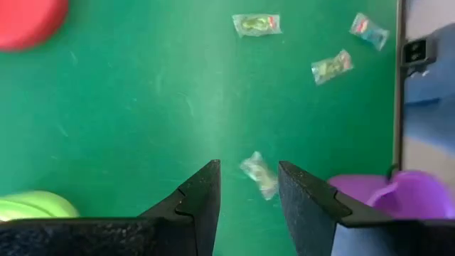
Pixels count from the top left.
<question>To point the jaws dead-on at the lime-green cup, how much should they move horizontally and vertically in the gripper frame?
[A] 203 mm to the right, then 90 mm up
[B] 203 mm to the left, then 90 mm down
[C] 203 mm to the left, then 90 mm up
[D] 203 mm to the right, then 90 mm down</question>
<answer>B</answer>
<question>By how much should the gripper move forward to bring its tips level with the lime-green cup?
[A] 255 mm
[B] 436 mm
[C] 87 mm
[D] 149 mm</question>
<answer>C</answer>
